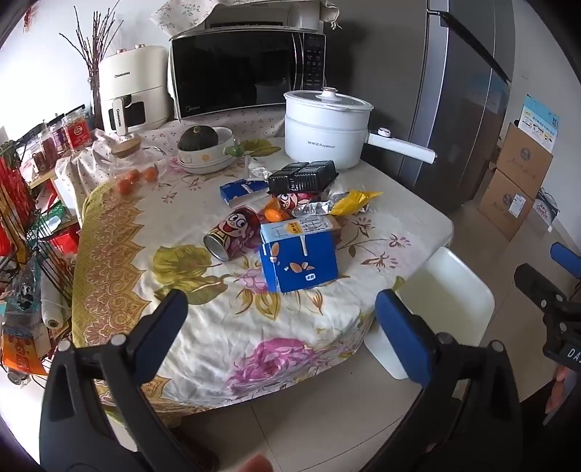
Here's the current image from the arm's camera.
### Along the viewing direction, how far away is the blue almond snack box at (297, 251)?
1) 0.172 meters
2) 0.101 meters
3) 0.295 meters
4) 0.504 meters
3) 0.295 meters

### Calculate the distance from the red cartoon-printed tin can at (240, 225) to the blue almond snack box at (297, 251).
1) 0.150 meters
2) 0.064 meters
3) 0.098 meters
3) 0.098 meters

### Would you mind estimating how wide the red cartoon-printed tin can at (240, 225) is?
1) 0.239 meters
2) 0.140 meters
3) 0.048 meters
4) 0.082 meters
3) 0.048 meters

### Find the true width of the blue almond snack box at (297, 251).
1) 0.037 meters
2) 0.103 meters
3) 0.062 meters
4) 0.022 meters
2) 0.103 meters

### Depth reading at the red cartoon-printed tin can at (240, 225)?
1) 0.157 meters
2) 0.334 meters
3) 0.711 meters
2) 0.334 meters

